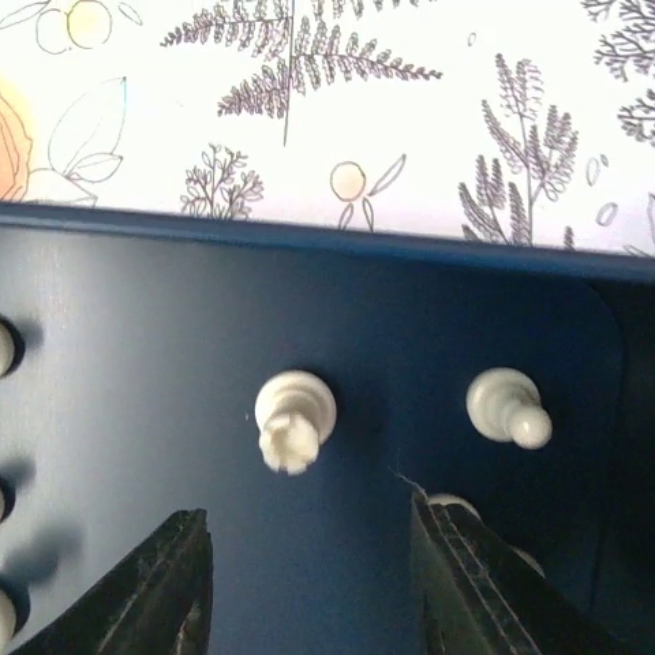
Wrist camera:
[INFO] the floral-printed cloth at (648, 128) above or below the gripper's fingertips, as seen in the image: Above
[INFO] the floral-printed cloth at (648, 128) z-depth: 12.8 cm
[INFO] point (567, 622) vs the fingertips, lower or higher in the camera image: Lower
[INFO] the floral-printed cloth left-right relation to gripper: Right
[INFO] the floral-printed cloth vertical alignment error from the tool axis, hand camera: Up 5.7 cm
